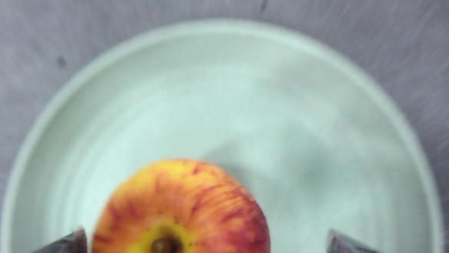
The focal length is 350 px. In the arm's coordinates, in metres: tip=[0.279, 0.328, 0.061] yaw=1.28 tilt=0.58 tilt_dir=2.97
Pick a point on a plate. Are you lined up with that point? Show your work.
Plate: at (254, 99)
Where the gripper would land: (208, 238)
Offset right in the picture ~ 0.022 m
Offset up in the picture ~ 0.077 m
Picture right, in the arm's axes = (cos(yaw), sin(yaw)) = (cos(1.28), sin(1.28)) = (0.287, 0.958)
Picture up, in the arm's axes = (-sin(yaw), cos(yaw)) = (-0.958, 0.287)
Move = offset right * picture right + offset up * picture up = 0.022 * (0.287, 0.958) + 0.077 * (-0.958, 0.287) = (-0.067, 0.043) m
Target = tip + move = (0.279, 0.328) + (-0.067, 0.043) = (0.212, 0.371) m
Length of the move = sqrt((-0.067)**2 + 0.043**2) = 0.080 m
Lined up (within 0.02 m)? 0.080 >= 0.02, so no
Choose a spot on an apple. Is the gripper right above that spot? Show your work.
Apple: at (181, 241)
Where the gripper would land: (208, 238)
Offset right in the picture ~ -0.008 m
Offset up in the picture ~ -0.001 m
Picture right, in the arm's axes = (cos(yaw), sin(yaw)) = (cos(1.28), sin(1.28)) = (0.287, 0.958)
Picture up, in the arm's axes = (-sin(yaw), cos(yaw)) = (-0.958, 0.287)
Move = offset right * picture right + offset up * picture up = -0.008 * (0.287, 0.958) + (-0.001) * (-0.958, 0.287) = (-0.001, -0.008) m
Target = tip + move = (0.279, 0.328) + (-0.001, -0.008) = (0.278, 0.320) m
Length of the move = sqrt((-0.001)**2 + (-0.008)**2) = 0.008 m
Lined up (within 0.02 m)? 0.008 < 0.02, so yes
